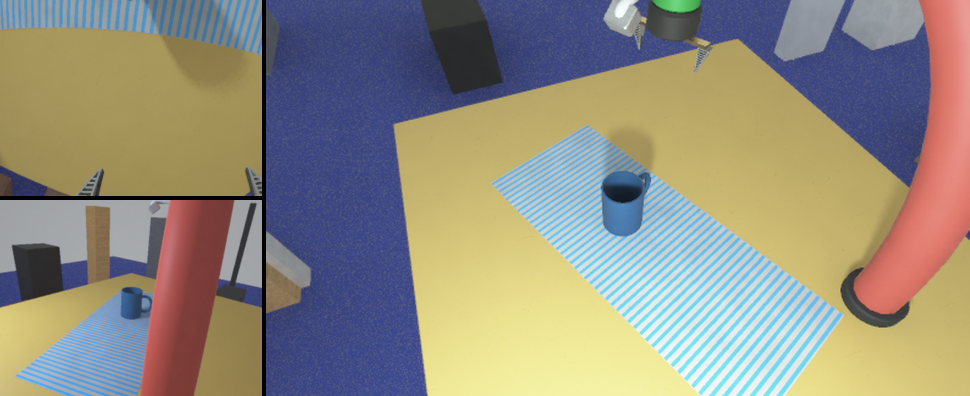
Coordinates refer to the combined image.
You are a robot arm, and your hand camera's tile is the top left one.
How far away from the viewer does the surface at 96,44 sit in centimetres?

Roughly 33.9 centimeters.

So how far away from us is the surface at 4,16 in this picture in centimetres?

About 33.1 centimeters from the camera.

Depth estimate for the surface at 116,18, please. Use centimetres.

Estimated at 31.6 centimeters.

Tell which is farther away: the surface at 146,13 or the surface at 15,171.

My answer is the surface at 15,171.

Judge whether the surface at 15,6 lies more than 60 centimeters away from the camera. True or false?

False.

